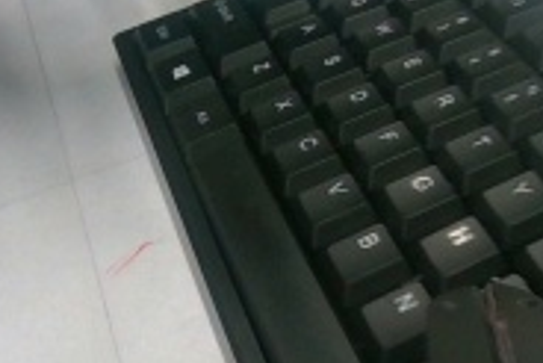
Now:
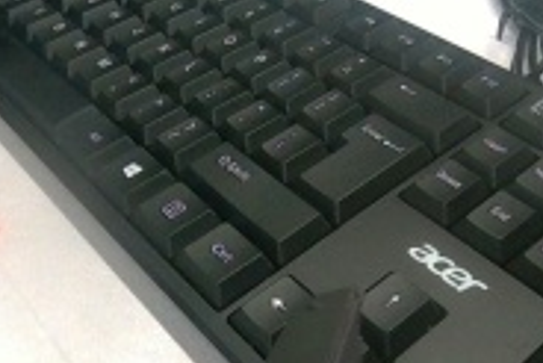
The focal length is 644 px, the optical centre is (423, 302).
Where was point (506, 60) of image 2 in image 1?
out of view
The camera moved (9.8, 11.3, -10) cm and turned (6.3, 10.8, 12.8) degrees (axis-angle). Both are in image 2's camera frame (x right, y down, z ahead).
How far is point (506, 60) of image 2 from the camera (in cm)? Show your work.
In image 1: out of view, so can't triangulate
Depth ≈ 25.2 cm
